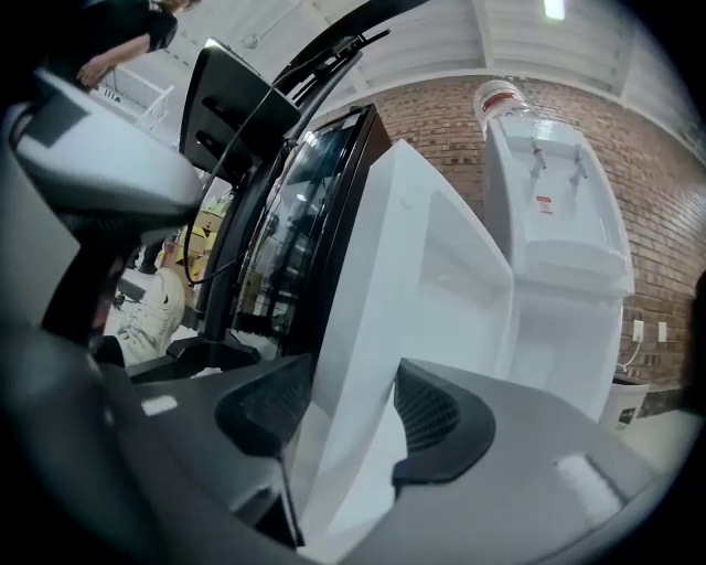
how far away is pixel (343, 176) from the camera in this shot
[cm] 41.5 cm.
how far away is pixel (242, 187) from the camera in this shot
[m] The depth is 0.424 m.
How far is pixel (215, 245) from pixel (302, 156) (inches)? They're about 19.4 in apart.
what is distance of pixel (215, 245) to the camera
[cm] I'd estimate 40.6 cm.
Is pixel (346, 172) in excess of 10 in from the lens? Yep
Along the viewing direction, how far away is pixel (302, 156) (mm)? Somewhere near 592 mm.
